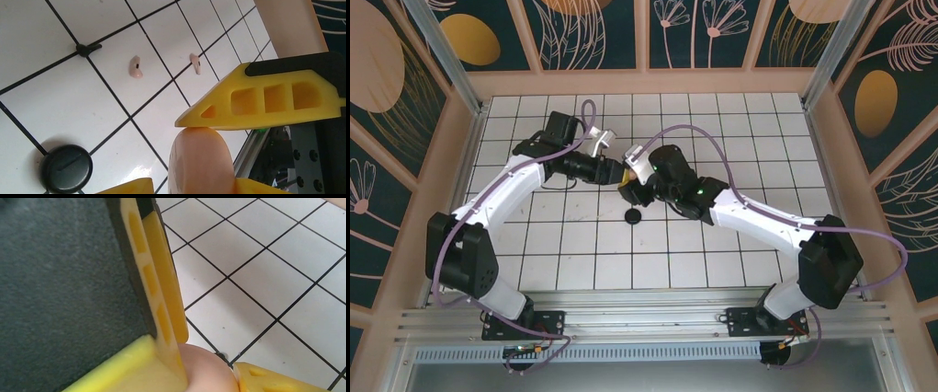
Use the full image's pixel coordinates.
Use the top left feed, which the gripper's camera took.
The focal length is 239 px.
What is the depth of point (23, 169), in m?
0.22
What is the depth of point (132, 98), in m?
0.32
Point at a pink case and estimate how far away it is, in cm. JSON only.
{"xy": [199, 193], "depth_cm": 8.1}
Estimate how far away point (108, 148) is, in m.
0.28
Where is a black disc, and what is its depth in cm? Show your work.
Pixel: (65, 168)
Endpoints: (58, 146), (74, 193)
Apparent span = √((74 − 58)² + (193 − 146)²) = 50 px
Physical span ≈ 4.8 cm
Depth = focal length × physical span / apparent span = 239 × 4.8 / 50 = 22.9 cm
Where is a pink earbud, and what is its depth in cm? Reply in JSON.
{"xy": [137, 67], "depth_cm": 31.7}
